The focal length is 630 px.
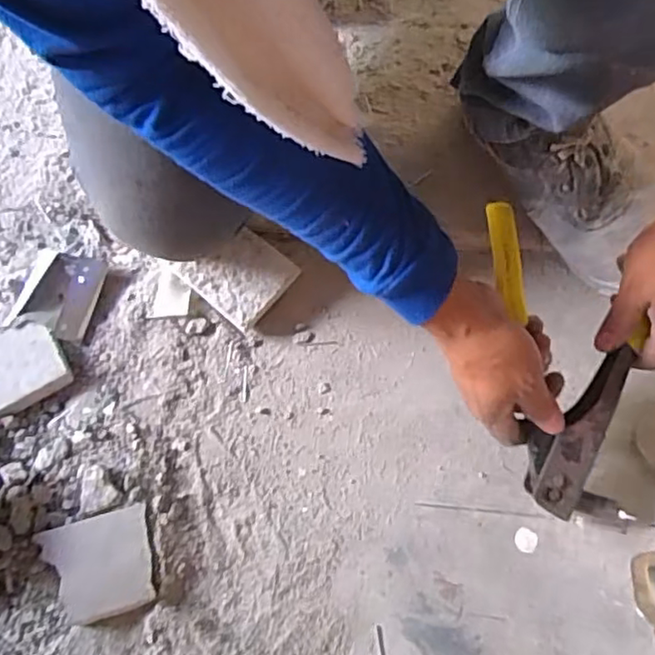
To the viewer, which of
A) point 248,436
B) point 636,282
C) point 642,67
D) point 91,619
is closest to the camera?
point 642,67

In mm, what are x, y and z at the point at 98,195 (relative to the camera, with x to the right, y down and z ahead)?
(-185, -109, 517)

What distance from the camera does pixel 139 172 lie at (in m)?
0.480

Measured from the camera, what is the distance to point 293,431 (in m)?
0.574

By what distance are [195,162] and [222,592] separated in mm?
349

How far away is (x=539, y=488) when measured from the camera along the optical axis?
49.5 cm

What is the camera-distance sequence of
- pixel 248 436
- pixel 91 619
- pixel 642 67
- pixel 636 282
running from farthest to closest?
pixel 248 436 > pixel 91 619 > pixel 636 282 > pixel 642 67

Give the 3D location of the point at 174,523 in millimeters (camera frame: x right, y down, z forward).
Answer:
(-125, 160, 543)

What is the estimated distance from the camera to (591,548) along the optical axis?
520 millimetres

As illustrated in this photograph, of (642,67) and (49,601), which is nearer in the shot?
(642,67)

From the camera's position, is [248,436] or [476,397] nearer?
[476,397]

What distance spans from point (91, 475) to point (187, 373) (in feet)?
0.380

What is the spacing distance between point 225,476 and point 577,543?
11.87 inches

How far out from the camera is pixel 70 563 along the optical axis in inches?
20.60

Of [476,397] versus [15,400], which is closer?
[476,397]

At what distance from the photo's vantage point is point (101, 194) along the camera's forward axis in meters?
0.515

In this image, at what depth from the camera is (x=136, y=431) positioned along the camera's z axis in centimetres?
57.4

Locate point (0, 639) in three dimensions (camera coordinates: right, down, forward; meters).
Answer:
(-0.247, 0.236, 0.515)

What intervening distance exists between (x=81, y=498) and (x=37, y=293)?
0.203 metres

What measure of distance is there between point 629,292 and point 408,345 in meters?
0.206

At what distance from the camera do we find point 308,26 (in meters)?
0.286

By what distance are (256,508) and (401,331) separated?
0.666 ft

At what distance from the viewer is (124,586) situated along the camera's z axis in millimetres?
516
